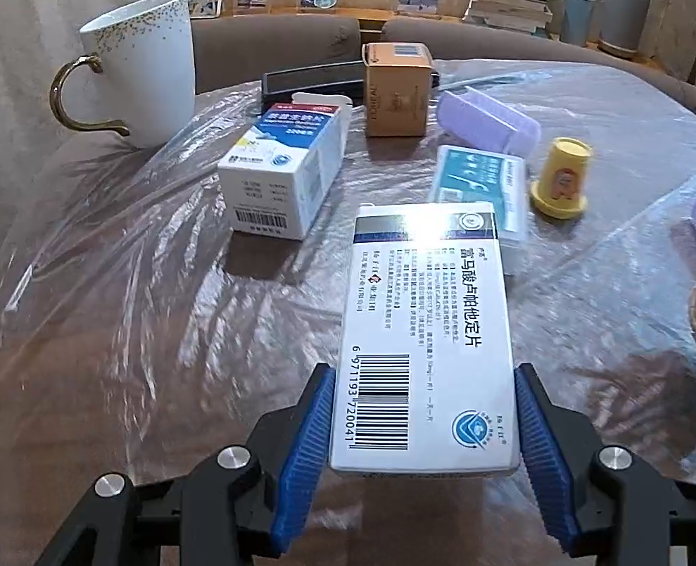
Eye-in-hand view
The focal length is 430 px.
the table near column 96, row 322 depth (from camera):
20.3cm.
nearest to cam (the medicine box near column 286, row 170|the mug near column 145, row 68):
The medicine box.
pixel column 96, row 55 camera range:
24.0cm.
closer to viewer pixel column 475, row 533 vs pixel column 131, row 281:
Pixel column 475, row 533.
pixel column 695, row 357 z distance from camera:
16.4cm.
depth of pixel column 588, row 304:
19.3cm.
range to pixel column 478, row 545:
12.7cm.
